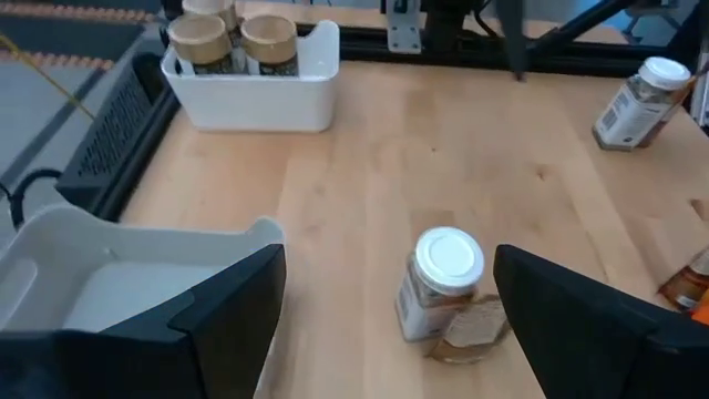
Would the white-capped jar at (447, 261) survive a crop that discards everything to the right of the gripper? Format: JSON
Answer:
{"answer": "no"}
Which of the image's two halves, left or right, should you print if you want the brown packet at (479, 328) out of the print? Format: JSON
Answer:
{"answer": "left"}
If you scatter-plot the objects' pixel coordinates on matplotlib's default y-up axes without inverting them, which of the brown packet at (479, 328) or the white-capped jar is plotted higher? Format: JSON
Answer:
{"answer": "the brown packet"}
